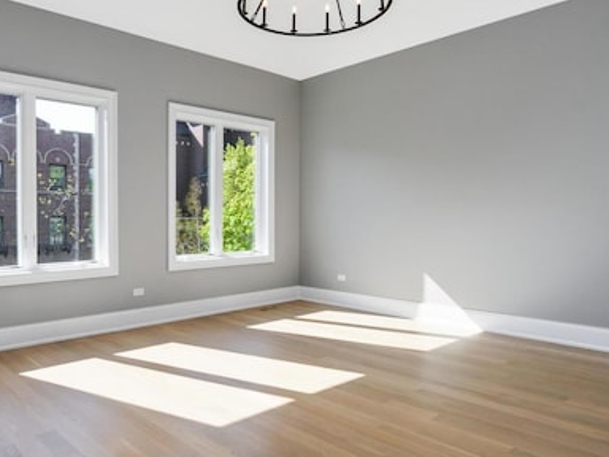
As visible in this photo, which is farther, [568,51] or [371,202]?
[371,202]

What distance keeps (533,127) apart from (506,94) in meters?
0.47

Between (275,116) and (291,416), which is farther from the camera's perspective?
(275,116)

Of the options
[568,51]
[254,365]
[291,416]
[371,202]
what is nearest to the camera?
[291,416]

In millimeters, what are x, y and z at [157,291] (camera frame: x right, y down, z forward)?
(-1735, 729, 5258)

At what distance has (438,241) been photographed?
5.65m

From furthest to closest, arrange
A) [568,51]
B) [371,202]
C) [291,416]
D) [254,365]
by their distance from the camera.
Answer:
[371,202] > [568,51] > [254,365] > [291,416]

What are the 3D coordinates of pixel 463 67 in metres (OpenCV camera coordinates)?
(1.79, -1.85, 5.42)

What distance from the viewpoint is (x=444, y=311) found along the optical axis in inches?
220

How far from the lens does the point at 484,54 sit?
207 inches

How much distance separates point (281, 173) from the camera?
679 cm

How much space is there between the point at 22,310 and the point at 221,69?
3.70 metres

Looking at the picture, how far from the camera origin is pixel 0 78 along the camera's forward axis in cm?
395

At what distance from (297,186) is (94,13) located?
3631mm

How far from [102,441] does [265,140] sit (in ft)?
15.9

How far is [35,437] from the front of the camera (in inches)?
98.5

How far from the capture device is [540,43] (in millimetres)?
4907

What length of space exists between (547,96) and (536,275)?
182 cm

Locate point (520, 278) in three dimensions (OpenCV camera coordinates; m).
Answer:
(2.23, 0.51, 5.08)

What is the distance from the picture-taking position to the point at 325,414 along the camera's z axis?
3.00 meters

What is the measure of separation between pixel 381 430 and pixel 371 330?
2.41 metres

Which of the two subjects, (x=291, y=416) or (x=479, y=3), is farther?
(x=479, y=3)

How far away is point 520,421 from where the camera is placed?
3.04 metres
